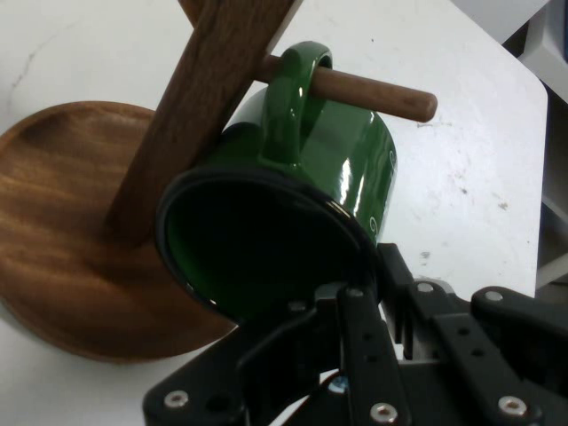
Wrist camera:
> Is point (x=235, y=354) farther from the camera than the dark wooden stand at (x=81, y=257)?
no
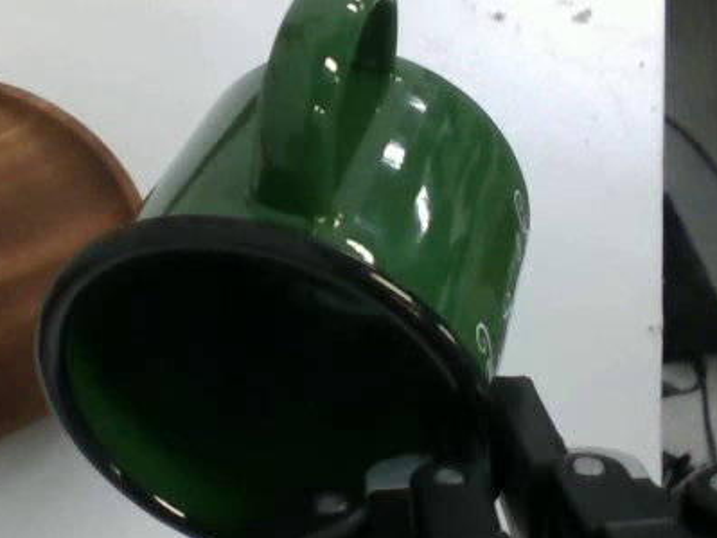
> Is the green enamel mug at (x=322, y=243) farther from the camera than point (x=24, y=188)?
no
